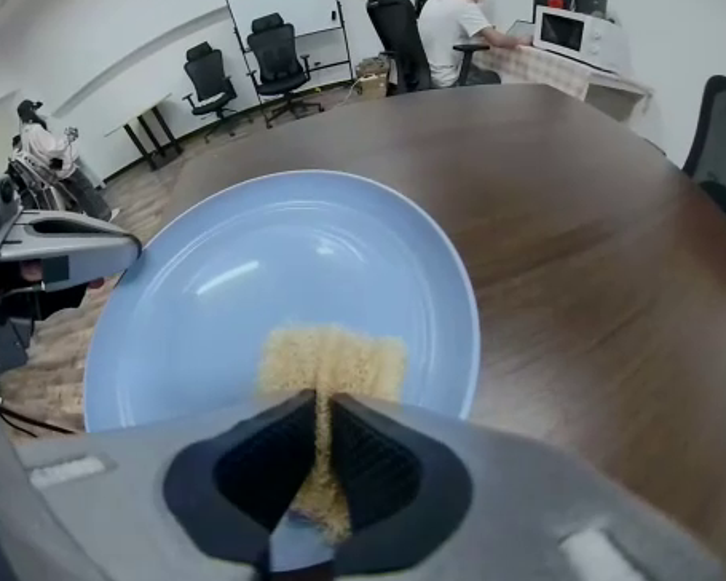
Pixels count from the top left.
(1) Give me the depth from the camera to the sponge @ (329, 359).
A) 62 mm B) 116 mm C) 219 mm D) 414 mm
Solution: B)
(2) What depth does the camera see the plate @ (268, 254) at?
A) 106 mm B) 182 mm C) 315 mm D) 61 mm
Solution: B)
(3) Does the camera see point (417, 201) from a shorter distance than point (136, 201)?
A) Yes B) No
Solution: A)
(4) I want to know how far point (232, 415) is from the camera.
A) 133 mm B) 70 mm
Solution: B)
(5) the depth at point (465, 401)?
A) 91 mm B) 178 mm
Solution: A)
